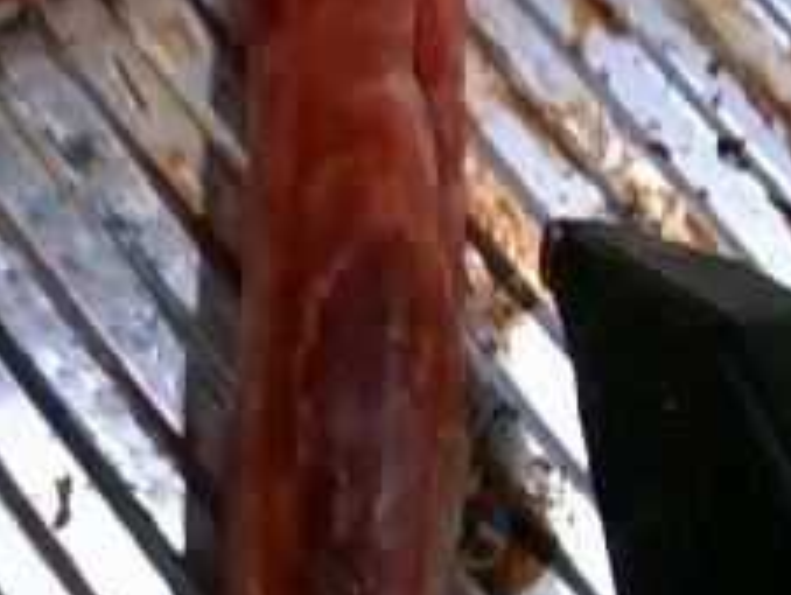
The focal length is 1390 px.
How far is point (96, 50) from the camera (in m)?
0.125
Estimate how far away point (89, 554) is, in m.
0.110
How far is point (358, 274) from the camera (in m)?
0.102
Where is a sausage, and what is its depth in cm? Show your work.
Pixel: (334, 435)
Endpoints: (237, 398), (471, 418)
Apparent size = sqrt((471 - 237)^2 + (418 - 398)^2) = 235 px
Real size: about 1.7 cm
Depth = focal length * real size / apparent size = 1390 * 1.7 / 235 = 10.1 cm
